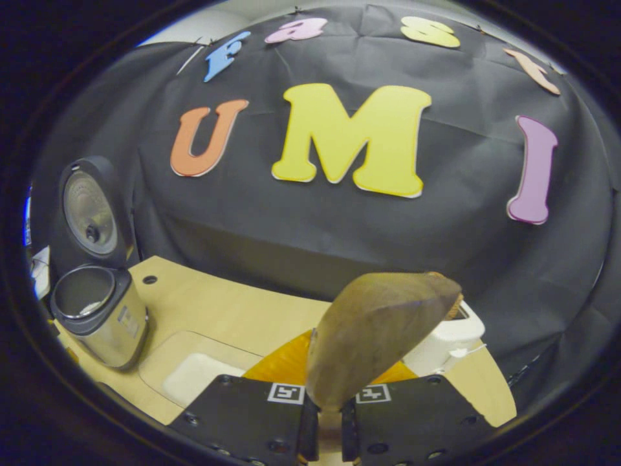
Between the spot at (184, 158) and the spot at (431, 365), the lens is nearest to the spot at (431, 365).
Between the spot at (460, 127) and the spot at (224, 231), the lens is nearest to the spot at (460, 127).
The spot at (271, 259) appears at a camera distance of 22.6 in.
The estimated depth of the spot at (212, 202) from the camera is 23.3 in.
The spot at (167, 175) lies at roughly 25.0 in from the camera.
